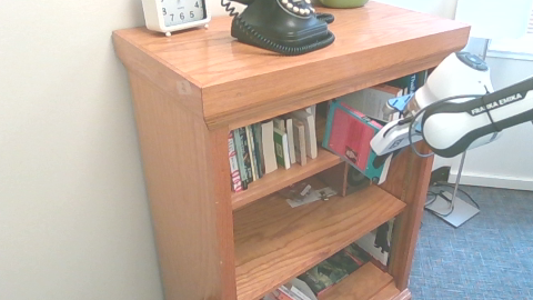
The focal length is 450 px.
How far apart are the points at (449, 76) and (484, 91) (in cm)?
6.9
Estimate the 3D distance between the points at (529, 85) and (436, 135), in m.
0.17
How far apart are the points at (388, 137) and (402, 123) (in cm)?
3.9
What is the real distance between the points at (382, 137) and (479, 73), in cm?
22.0
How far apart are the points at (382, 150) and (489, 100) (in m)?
0.26
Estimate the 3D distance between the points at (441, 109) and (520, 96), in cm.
13.1
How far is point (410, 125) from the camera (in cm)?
92.1
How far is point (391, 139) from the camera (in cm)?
90.1
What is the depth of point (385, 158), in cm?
101.7
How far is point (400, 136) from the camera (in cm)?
90.4
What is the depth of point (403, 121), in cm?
89.8
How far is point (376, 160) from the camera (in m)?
1.05
